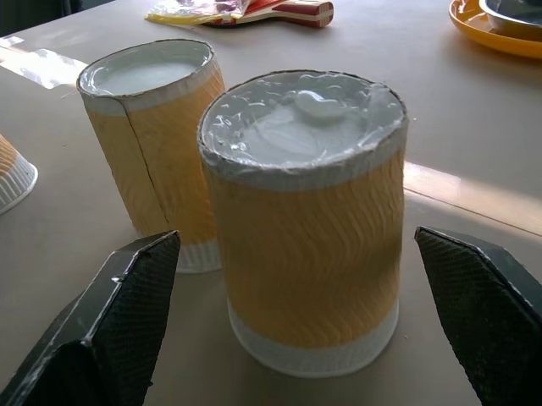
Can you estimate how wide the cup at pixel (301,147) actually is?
5.3 cm
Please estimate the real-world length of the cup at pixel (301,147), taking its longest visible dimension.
10.2 cm
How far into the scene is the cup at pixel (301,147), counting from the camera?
8.2 cm
